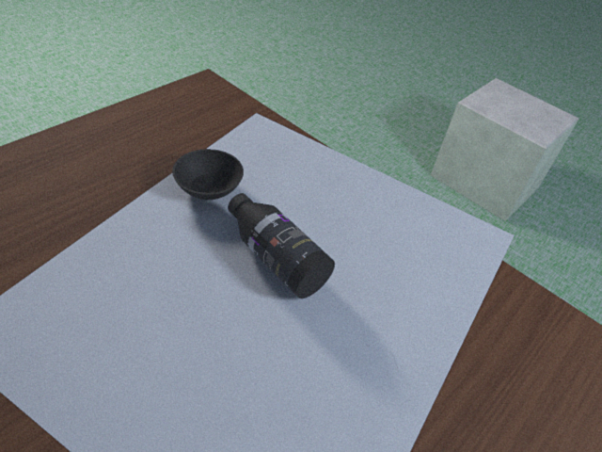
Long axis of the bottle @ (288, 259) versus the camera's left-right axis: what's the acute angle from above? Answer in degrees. 49°
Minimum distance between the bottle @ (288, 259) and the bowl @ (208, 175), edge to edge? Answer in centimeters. 2.4 centimeters
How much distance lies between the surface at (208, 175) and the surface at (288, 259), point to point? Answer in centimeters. 21.8 centimeters
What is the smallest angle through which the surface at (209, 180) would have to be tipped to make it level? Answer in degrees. 0°
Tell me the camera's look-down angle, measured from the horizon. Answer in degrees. 45°
